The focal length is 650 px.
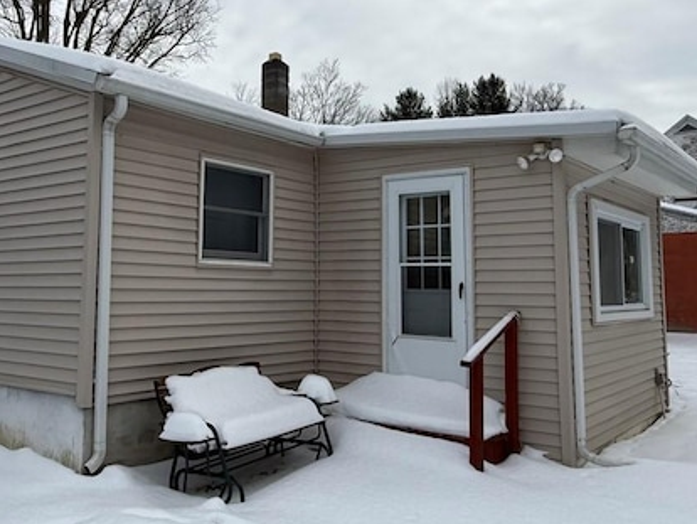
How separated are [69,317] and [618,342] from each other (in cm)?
512

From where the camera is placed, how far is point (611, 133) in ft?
16.9

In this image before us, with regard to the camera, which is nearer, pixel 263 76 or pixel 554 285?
pixel 554 285

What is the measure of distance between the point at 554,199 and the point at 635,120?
0.85 meters

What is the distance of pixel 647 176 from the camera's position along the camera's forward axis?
6.87 metres

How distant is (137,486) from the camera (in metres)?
4.48

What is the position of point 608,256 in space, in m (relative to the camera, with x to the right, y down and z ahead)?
(2.57, -0.07, 6.86)

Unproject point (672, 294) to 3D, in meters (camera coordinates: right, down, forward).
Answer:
(7.99, 0.74, 17.34)

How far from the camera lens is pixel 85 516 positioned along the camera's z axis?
3.74 meters

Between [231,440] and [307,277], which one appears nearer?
[231,440]

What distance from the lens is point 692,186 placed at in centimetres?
761

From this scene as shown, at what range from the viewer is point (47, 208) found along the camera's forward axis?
4.88m

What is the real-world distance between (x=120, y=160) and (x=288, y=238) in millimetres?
2069

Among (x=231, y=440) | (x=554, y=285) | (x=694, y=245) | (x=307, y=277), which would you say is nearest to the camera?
(x=231, y=440)

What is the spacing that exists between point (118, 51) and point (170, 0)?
2.17 m

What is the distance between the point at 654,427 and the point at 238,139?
542 cm

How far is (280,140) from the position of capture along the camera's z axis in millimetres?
6181

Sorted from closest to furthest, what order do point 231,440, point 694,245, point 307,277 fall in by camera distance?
point 231,440 < point 307,277 < point 694,245

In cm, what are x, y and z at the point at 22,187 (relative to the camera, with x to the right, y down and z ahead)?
(-268, -61, 511)

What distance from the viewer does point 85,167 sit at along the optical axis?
4.61m

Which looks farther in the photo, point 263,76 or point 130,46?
point 130,46

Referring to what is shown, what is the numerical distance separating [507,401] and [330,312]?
1926 mm

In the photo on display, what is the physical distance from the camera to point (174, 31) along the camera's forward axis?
1851 cm
